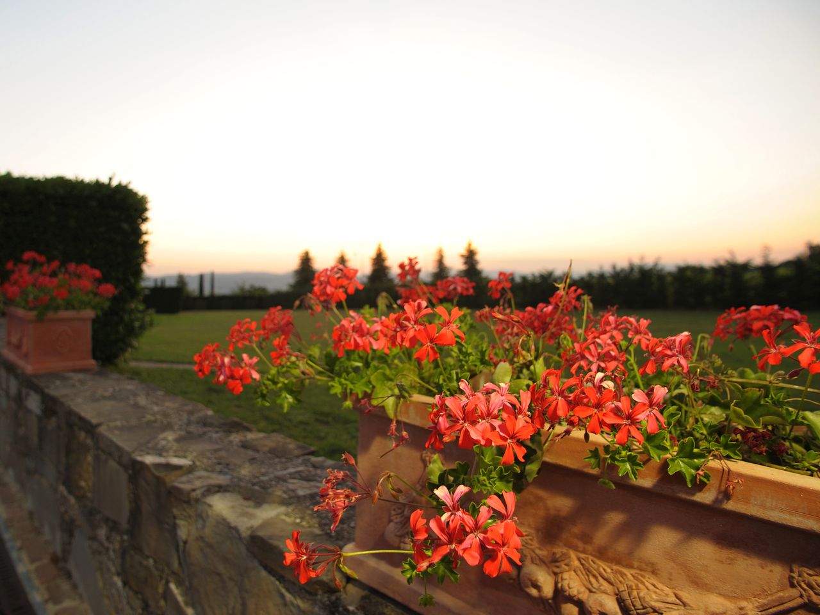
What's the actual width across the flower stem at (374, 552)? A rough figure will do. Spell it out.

four millimetres

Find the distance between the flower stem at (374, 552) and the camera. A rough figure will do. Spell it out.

five hundred twenty-six millimetres

